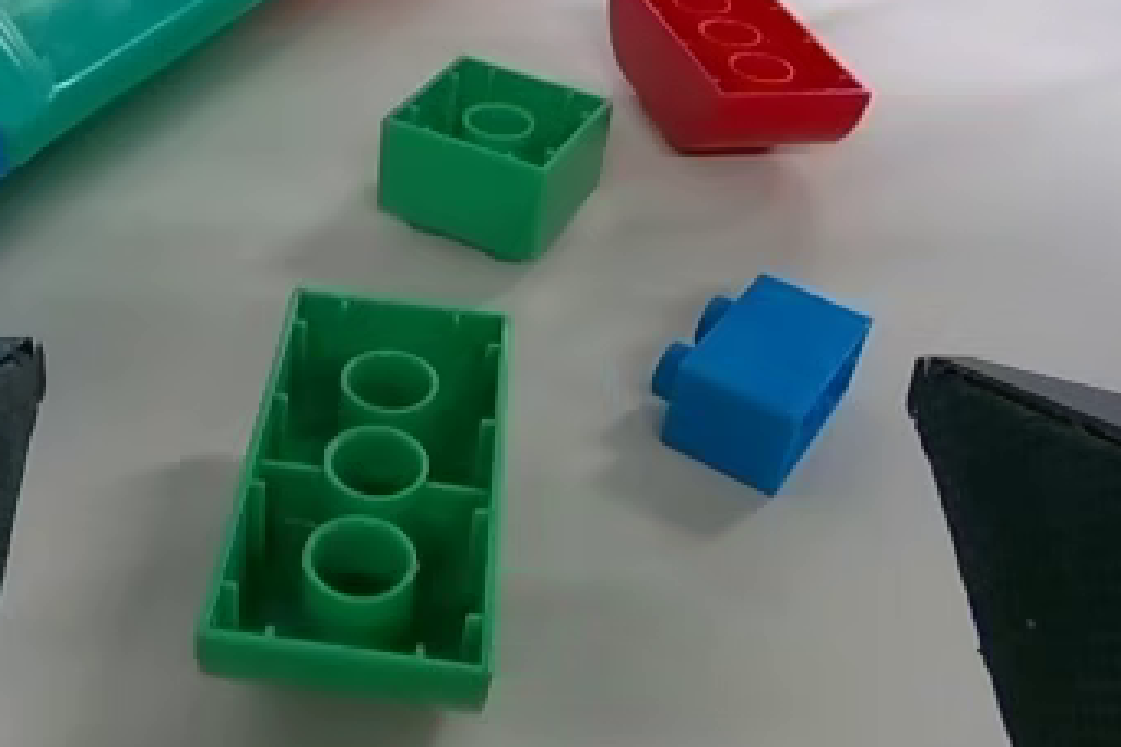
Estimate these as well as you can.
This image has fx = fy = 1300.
If the camera rolled a full turn around its lens axis, which side of the image would the red square block at (x=729, y=73) be on, left or right?
Answer:
Right
Someone named the side of the red square block at (x=729, y=73) that the green brick at (x=358, y=584) is on and got it right. Which side did they name, right or left?
Answer:
Left
Were both items moved onto the same ray from the camera without changing their distances, which would be the occluded one, the green brick at (x=358, y=584) or the red square block at (x=729, y=73)?
Answer:
The red square block
Would the green brick at (x=358, y=584) take up more of the picture if it were relocated to the red square block at (x=729, y=73)'s position?
Answer:
No
